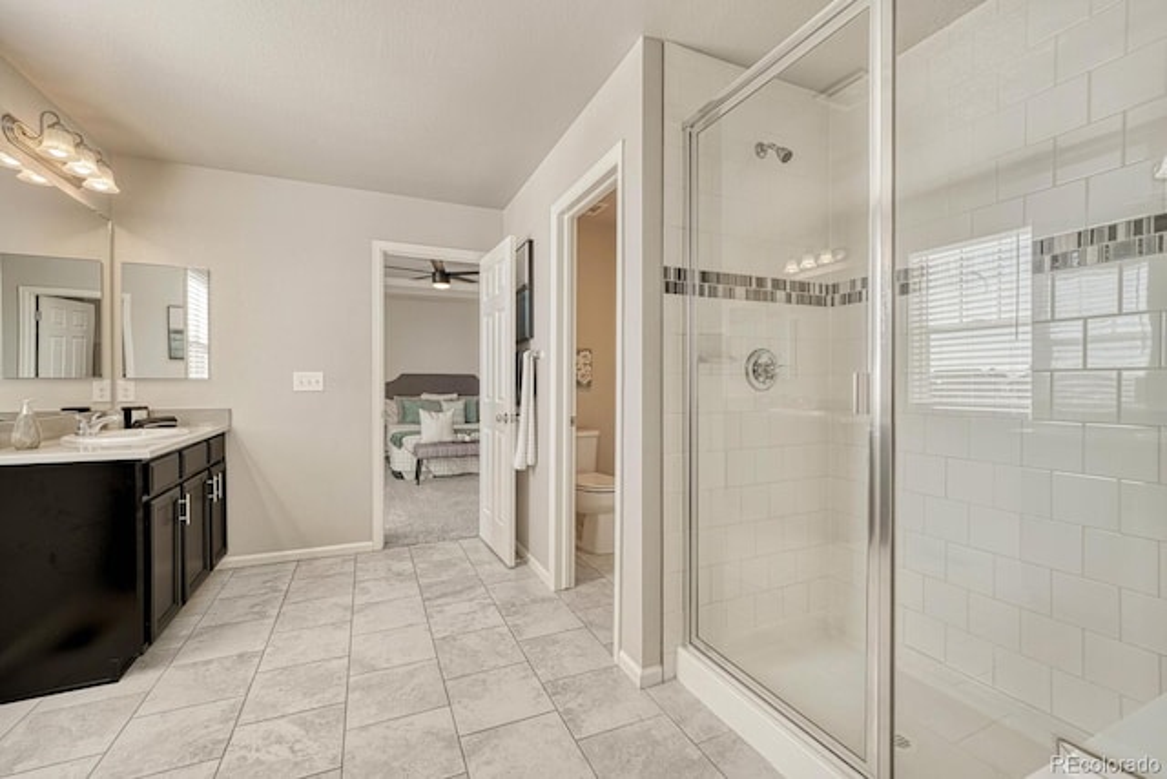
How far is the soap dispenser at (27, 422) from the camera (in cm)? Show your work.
Edge pixels: (25, 400), (24, 449)
Physical size ≈ 19.4 cm
Size in the image = √((25 - 24)² + (449 - 400)²) = 49 px
Focal length ≈ 520 px
Distance from the camera = focal length · physical size / size in the image = 520 · 19.4 / 49 = 205.9 cm
